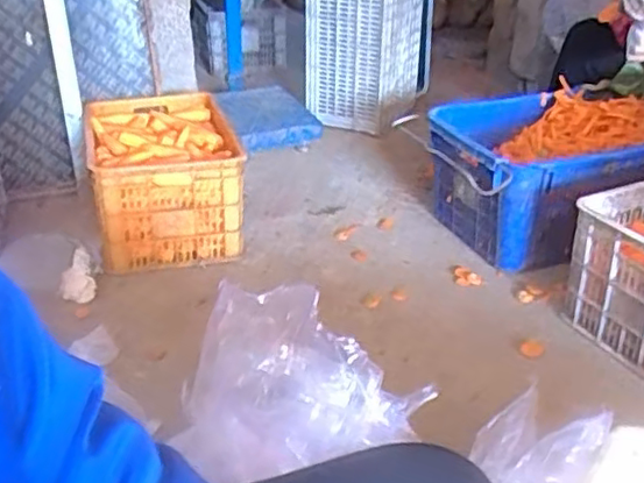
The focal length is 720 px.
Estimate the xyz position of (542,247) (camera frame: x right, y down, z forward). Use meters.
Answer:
(0.499, 0.013, 1.643)

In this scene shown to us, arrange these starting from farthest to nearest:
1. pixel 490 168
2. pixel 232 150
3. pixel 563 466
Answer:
pixel 232 150, pixel 490 168, pixel 563 466

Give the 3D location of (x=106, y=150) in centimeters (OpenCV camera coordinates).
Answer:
(-53.7, -22.6, 179.8)

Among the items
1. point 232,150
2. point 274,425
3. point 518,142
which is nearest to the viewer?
point 274,425

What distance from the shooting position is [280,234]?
6.135 feet

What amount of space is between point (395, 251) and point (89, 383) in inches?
56.62

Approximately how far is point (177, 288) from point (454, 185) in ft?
2.288

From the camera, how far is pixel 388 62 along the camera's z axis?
2.376m

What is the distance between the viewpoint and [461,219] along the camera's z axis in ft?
5.803

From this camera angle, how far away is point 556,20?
2.148m

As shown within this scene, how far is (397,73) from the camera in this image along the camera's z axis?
2440 millimetres

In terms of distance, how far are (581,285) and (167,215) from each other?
35.99 inches

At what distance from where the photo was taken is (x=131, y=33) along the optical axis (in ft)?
6.830

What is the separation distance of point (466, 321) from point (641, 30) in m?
0.780

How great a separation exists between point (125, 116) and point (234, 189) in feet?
1.638

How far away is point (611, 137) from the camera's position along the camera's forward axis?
5.922 feet

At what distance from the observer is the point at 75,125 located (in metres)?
2.031

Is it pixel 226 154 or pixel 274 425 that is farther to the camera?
pixel 226 154

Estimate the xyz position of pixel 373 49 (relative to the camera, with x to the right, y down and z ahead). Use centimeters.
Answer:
(16.3, -61.0, 230.4)

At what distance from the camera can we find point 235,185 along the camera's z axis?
1673 millimetres

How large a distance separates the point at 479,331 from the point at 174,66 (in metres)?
1.339

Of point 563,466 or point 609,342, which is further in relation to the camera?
point 609,342

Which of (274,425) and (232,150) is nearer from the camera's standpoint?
(274,425)
